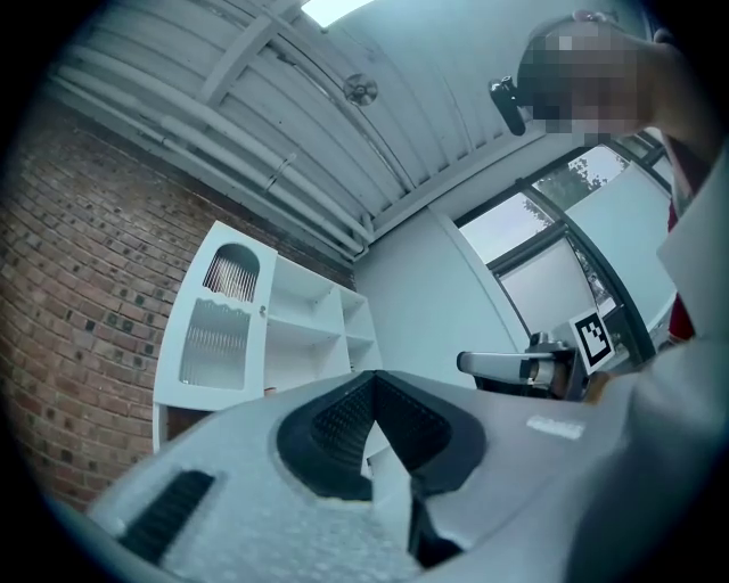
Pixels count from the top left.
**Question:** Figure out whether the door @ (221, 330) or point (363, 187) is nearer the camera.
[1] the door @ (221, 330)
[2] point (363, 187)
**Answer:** 1

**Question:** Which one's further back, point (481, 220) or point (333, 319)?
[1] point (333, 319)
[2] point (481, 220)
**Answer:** 2

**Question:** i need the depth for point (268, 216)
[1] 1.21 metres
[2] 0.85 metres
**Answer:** 1

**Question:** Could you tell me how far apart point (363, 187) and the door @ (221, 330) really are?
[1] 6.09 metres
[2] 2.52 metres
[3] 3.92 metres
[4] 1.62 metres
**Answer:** 4

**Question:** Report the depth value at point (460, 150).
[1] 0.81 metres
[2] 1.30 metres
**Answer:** 2

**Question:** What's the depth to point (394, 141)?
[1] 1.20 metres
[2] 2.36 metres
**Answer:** 1

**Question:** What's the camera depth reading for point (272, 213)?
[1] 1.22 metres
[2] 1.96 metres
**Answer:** 1

